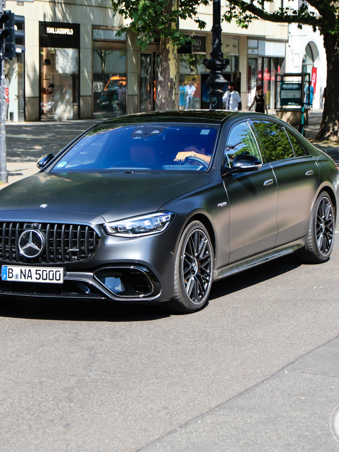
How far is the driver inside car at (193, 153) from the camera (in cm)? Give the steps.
Edges: (176, 155), (211, 157)
Real size ≈ 29.8 cm
Size in the image = sqrt((211 - 176)^2 + (157 - 155)^2) = 35 px
Focal length ≈ 830 px
Distance = focal length * real size / size in the image = 830 * 29.8 / 35 = 706.7 cm
